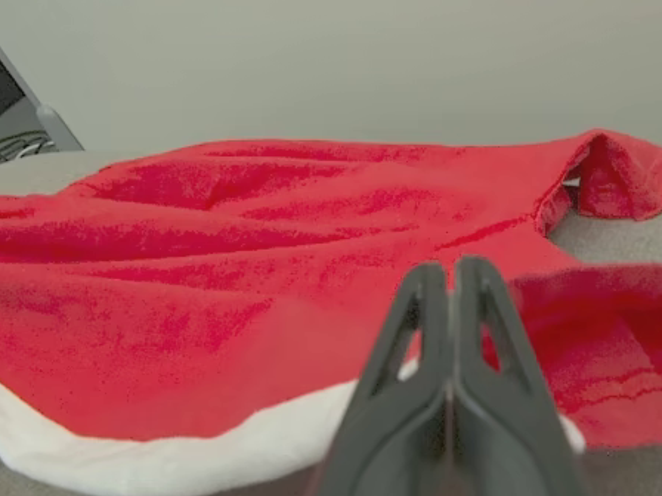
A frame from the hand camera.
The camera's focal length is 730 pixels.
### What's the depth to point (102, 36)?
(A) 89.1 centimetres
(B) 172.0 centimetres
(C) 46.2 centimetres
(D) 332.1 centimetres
A

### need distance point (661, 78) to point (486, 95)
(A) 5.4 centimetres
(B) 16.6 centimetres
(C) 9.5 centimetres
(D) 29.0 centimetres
B

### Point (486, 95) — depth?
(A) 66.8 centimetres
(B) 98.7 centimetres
A

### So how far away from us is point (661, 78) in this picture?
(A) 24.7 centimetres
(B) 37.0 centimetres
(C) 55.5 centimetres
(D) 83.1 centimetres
C

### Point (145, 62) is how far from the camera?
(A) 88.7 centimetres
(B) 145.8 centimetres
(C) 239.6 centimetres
A

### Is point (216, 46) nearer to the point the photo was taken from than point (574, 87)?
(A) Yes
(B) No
B

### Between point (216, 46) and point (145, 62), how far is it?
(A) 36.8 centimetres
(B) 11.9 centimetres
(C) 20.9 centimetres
B

